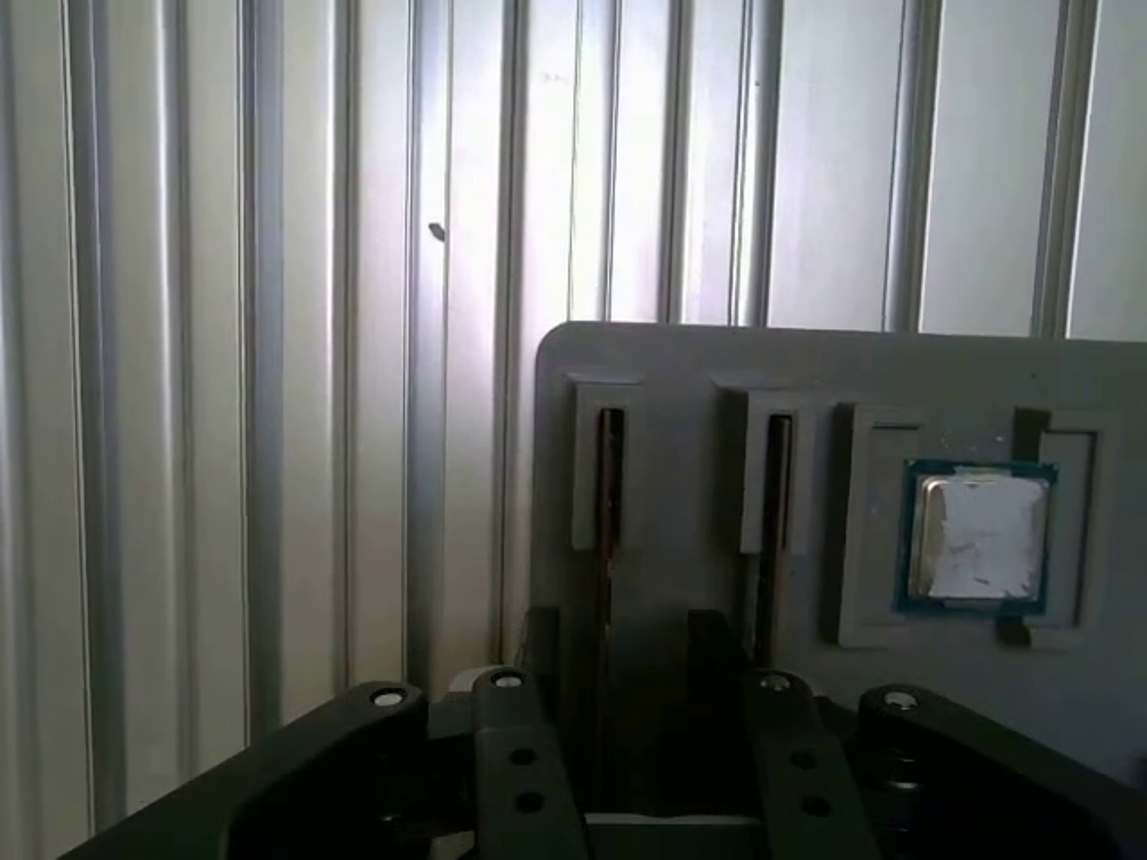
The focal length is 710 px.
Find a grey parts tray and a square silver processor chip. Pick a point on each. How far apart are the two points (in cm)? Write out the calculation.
Grey parts tray: at (771, 443), depth ≈ 15.3 cm
Square silver processor chip: at (981, 520), depth ≈ 16.3 cm
Offset in the image plane ≈ 5.5 cm
Depth offset = 16.3 - 15.3 = 1.0 cm
Total distance = sqrt(offset in the image plane^2 + depth offset^2) = sqrt(5.5^2 + 1.0^2) = 5.6 cm
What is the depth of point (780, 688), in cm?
11.0
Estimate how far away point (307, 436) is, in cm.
17.5
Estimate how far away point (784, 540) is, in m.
0.15
